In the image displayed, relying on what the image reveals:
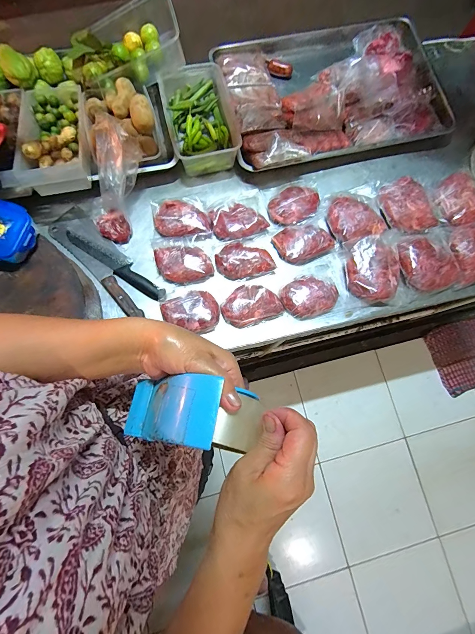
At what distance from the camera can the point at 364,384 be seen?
128.7 cm

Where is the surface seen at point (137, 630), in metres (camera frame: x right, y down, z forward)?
(-0.080, 0.253, 0.235)

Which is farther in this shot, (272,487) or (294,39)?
(294,39)

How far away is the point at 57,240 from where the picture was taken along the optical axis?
2.214 ft

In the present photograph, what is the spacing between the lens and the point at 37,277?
55.9 centimetres

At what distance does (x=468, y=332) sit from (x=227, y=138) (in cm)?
136.3

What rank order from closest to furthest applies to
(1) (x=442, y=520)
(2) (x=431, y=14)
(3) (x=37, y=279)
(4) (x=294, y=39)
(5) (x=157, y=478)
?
(5) (x=157, y=478), (3) (x=37, y=279), (4) (x=294, y=39), (1) (x=442, y=520), (2) (x=431, y=14)

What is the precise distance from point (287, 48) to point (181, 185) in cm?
49.9

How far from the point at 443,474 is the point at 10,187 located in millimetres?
1769

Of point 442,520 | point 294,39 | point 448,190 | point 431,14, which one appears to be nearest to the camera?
point 448,190

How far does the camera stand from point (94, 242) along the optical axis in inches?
26.42

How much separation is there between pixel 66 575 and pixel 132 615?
106mm

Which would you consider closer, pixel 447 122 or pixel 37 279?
pixel 37 279

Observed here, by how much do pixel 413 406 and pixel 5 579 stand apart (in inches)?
56.98

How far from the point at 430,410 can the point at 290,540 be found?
0.81m

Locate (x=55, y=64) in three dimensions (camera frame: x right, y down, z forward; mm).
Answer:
(-425, -592, 681)

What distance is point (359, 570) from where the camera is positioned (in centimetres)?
119.6

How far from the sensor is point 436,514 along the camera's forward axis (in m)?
1.20

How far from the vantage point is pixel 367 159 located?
0.76 metres

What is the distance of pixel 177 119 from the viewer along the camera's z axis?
2.381ft

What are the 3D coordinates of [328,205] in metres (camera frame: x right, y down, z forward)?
(0.223, -0.274, 0.715)

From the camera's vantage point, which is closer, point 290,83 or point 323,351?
point 290,83

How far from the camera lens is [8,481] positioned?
17.8 cm
